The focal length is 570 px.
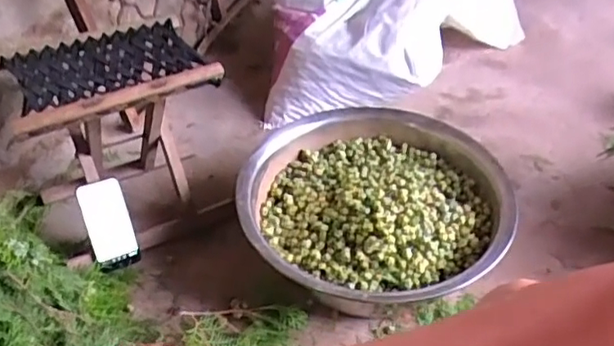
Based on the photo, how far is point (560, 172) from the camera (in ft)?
3.868

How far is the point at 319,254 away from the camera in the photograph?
0.907 m

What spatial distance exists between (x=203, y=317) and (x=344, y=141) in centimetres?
44.2

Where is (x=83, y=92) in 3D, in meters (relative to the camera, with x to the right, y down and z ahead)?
(-0.332, -0.119, 0.850)

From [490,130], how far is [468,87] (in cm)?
16.9

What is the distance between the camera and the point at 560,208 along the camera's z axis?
109.7cm

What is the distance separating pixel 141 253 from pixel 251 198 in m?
0.218

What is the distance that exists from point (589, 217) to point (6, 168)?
110.0cm

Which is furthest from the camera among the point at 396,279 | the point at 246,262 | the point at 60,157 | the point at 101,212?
the point at 60,157

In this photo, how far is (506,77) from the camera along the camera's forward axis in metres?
1.460

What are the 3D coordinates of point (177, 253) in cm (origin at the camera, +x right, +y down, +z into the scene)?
(-23.3, 14.4, 102.4)

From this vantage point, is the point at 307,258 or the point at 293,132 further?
the point at 293,132

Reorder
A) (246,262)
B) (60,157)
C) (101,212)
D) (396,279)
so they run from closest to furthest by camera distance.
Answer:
(396,279), (101,212), (246,262), (60,157)

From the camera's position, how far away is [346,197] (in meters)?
0.955

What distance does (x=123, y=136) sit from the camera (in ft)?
4.167

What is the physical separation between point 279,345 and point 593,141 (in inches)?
33.46

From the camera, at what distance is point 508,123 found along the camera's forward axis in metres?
1.317

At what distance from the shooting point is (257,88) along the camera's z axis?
1366 millimetres

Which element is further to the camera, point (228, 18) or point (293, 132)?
point (228, 18)

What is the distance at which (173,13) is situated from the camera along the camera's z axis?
1472 mm

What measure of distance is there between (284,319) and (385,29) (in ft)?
2.104

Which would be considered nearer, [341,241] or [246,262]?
[341,241]

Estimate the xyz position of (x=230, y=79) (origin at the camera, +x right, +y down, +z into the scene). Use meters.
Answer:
(-0.186, -0.225, 1.388)
